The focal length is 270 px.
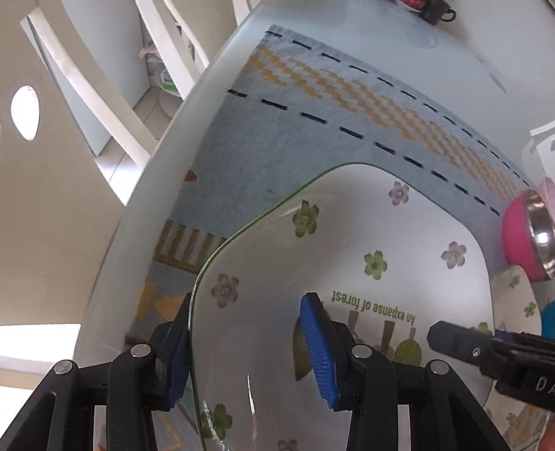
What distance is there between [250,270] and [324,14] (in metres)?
0.446

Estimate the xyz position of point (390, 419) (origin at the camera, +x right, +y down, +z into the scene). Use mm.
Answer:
(32, 51, 55)

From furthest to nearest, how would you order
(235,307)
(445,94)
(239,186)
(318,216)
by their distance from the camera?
1. (445,94)
2. (239,186)
3. (318,216)
4. (235,307)

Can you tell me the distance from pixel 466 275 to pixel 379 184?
3.40 inches

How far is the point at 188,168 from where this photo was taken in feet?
0.629

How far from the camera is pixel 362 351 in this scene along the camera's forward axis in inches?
3.27

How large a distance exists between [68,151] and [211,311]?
0.234 meters

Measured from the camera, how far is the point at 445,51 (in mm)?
444

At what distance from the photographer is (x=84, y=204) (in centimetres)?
23.7

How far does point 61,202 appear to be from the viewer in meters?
0.206

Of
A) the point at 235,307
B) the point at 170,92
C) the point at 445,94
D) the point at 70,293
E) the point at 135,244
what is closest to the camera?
the point at 235,307

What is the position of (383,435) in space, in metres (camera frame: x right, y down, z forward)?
(0.029, 0.053, 0.050)

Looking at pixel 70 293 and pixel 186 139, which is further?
pixel 70 293

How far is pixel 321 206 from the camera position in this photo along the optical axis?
0.136 meters

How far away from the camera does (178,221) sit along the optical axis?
176 mm

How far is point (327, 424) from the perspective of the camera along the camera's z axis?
0.375 feet

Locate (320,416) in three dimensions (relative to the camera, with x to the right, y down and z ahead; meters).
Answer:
(0.025, 0.098, 0.115)

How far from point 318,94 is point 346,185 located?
15.7cm

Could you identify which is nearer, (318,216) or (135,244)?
(318,216)

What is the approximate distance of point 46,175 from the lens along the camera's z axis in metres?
0.184

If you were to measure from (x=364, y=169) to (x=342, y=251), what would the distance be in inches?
1.87

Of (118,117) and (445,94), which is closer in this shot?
(118,117)

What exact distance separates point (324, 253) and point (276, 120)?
0.456 feet
